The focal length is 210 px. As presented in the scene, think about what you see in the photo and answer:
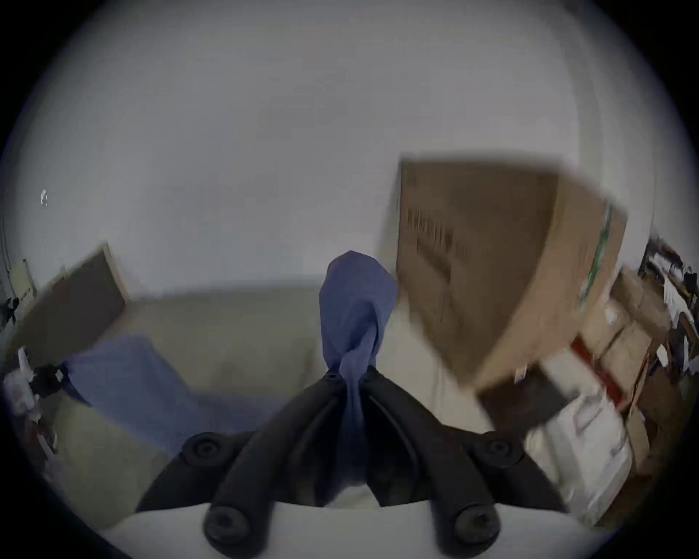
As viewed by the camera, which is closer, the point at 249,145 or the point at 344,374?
the point at 344,374

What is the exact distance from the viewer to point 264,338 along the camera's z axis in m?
0.491

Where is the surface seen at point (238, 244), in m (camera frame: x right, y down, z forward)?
(-0.448, -0.145, 0.749)

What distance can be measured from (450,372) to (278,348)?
404 mm

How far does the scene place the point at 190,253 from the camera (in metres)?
0.742

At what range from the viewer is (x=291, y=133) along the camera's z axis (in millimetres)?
565

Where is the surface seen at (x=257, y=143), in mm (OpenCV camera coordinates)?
(-314, -466, 564)

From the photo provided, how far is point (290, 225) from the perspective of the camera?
2.431 ft

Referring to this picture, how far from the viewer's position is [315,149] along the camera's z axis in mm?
608

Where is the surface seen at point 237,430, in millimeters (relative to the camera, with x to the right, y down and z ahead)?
(-210, 282, 281)

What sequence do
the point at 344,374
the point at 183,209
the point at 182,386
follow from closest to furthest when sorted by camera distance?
the point at 344,374 < the point at 182,386 < the point at 183,209

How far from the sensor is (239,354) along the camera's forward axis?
44.4 centimetres

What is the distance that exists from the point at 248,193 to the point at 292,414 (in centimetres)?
77.6

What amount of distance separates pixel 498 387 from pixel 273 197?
875 millimetres

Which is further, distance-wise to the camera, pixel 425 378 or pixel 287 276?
pixel 287 276

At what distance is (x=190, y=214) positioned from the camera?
0.654 meters

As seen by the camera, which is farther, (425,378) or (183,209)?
(183,209)

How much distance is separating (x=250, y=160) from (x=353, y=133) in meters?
0.370

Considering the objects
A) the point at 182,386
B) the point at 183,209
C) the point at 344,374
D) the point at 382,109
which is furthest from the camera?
the point at 183,209

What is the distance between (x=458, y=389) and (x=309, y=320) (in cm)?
40.5

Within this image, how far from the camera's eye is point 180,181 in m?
0.571

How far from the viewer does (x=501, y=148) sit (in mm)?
591

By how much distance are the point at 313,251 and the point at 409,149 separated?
53.1cm
